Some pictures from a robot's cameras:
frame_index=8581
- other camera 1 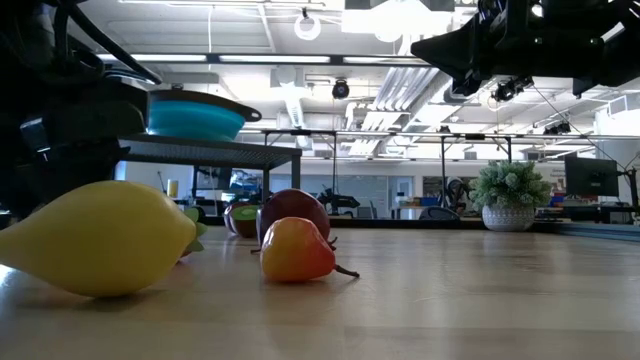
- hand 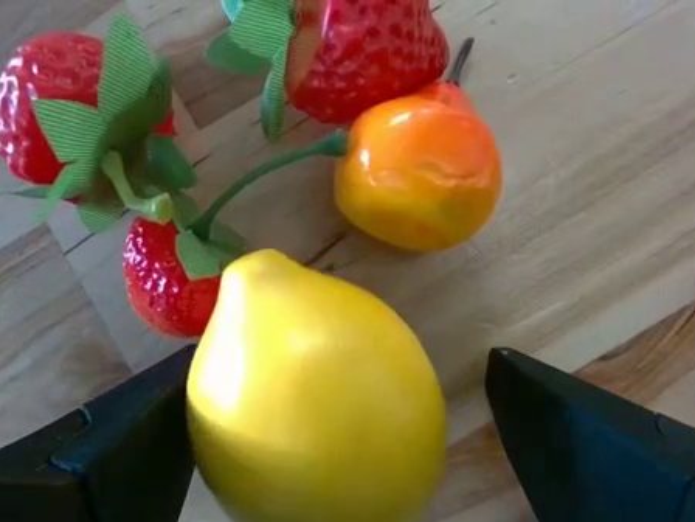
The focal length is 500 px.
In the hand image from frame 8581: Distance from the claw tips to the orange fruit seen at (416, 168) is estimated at 1.9 in.
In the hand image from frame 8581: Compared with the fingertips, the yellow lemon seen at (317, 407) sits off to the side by 0.3 in to the left.
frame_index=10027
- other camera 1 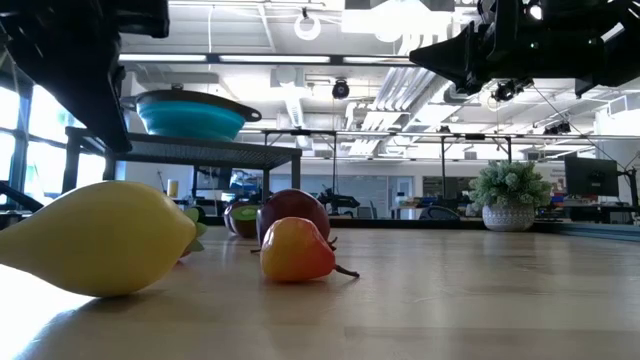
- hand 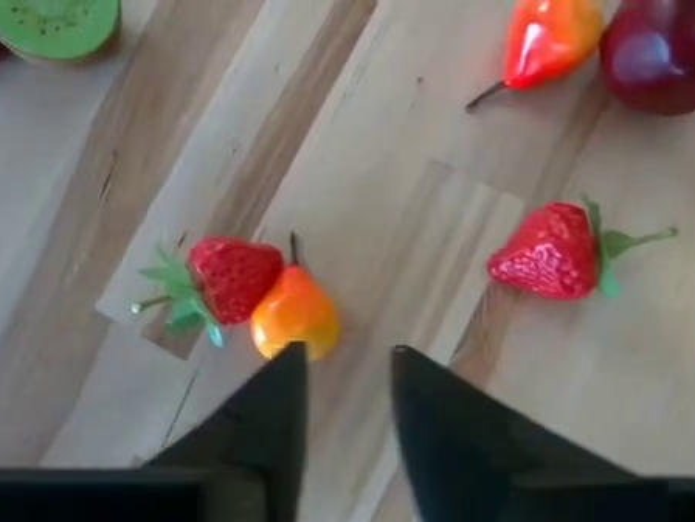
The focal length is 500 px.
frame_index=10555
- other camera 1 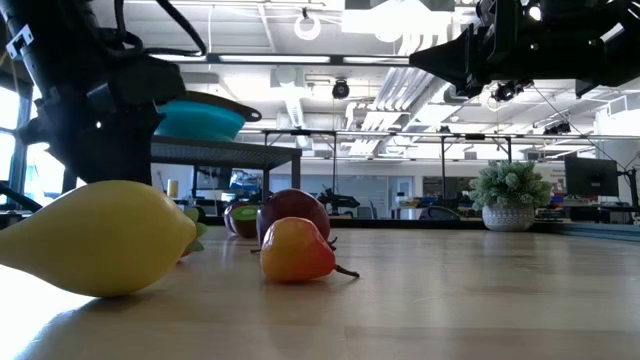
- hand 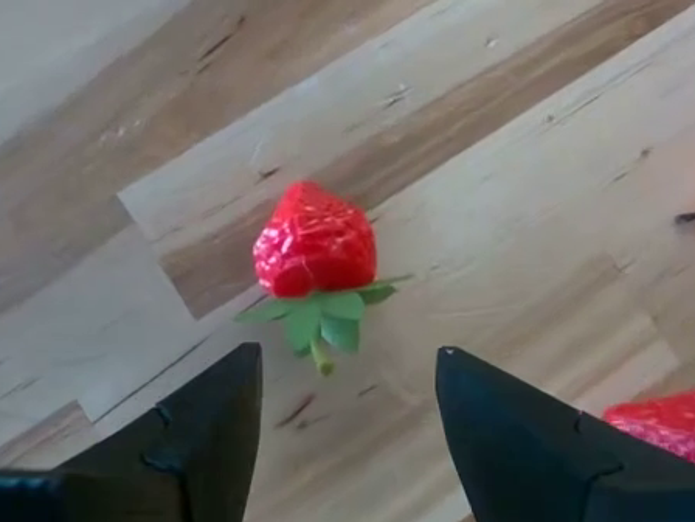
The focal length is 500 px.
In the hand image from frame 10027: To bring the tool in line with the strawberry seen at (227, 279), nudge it left.
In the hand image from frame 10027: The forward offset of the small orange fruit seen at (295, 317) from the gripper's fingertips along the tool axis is 2.1 in.
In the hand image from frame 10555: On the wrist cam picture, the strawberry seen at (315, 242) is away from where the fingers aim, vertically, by 0.9 in up.
